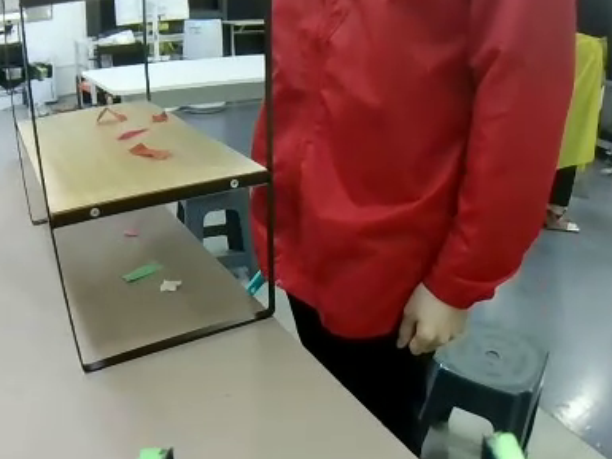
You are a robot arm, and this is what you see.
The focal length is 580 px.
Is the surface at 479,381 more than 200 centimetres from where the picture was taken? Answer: nope
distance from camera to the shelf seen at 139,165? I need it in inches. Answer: approx. 21.5 inches
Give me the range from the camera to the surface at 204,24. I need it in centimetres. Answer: approx. 540.4 centimetres
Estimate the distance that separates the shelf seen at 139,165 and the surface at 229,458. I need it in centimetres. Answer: approx. 29.4 centimetres
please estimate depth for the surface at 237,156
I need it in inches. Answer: approx. 22.4 inches
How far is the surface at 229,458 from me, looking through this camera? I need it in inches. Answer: approx. 16.4 inches
